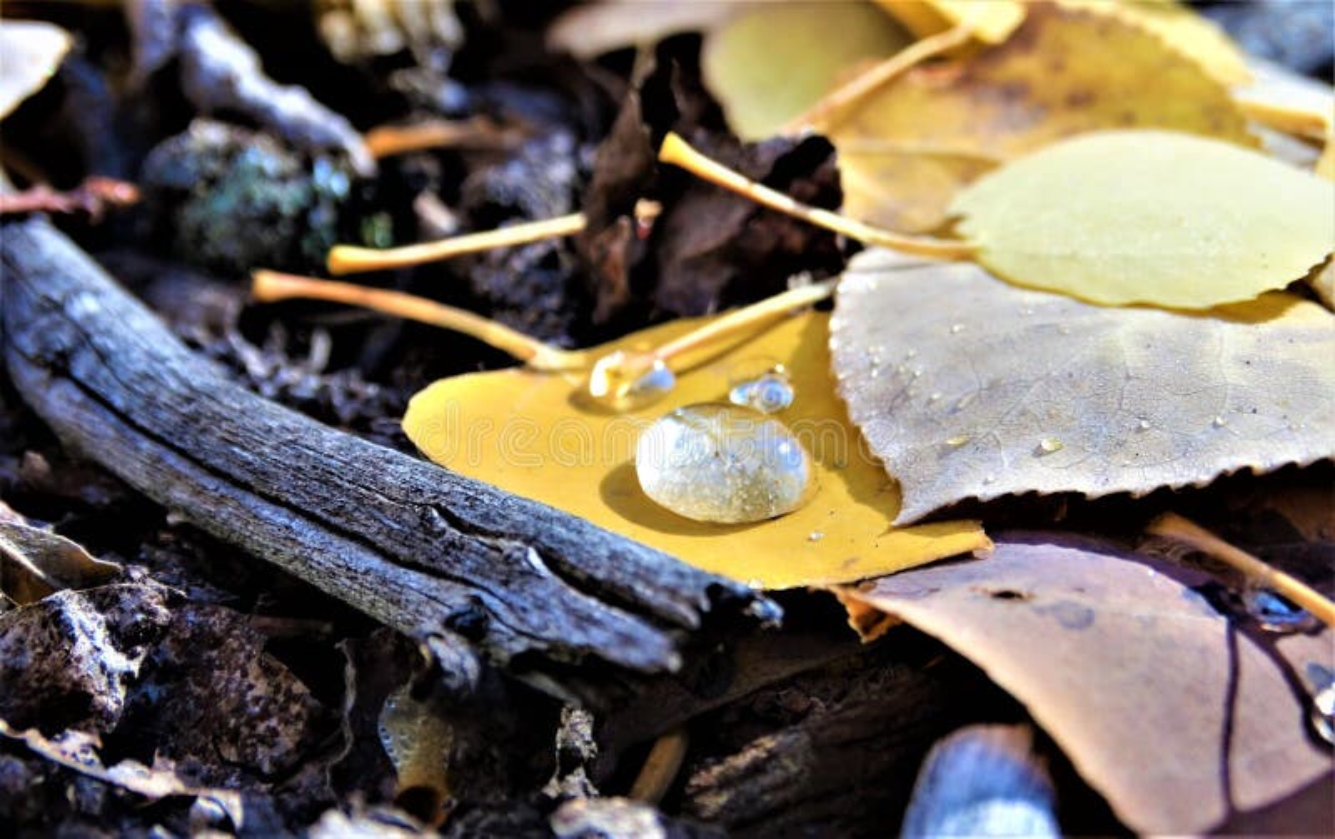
How far does the small water bead at column 723, row 464 lie from the point of view of this shot? Answer in a sentence. Along the camera's viewing axis, the small water bead at column 723, row 464 is 3.4 inches out.
